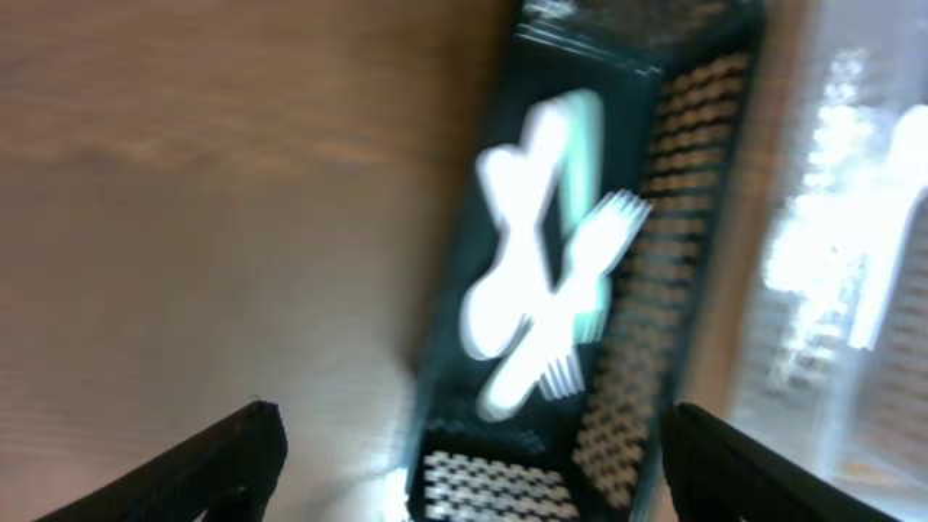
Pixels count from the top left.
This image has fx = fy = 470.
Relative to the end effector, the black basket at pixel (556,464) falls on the right.
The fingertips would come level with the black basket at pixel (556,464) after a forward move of 142 millimetres.
